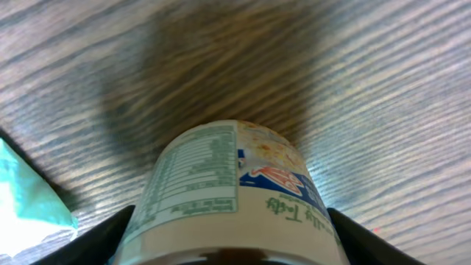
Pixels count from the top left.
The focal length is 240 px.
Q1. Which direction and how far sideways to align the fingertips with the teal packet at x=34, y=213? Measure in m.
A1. Left 0.081 meters

